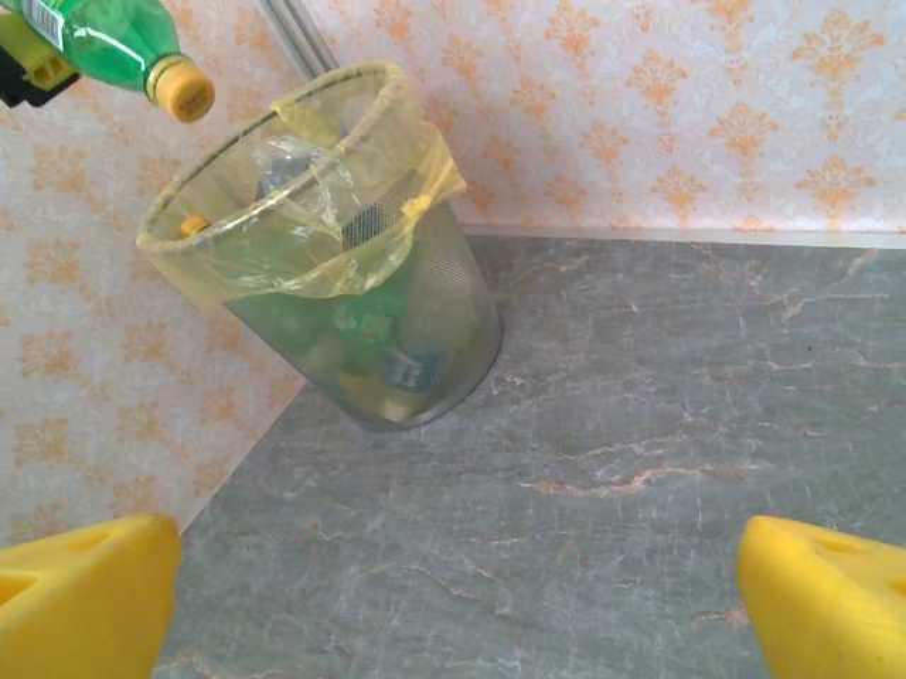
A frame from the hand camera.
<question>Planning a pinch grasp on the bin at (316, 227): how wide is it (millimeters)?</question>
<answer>225</answer>
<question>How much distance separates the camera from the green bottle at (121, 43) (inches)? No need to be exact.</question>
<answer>11</answer>
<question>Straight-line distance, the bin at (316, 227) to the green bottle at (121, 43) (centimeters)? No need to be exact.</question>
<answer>15</answer>
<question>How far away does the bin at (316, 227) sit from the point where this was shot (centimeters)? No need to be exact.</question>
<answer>39</answer>
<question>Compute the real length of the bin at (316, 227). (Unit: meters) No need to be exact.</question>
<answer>0.36</answer>
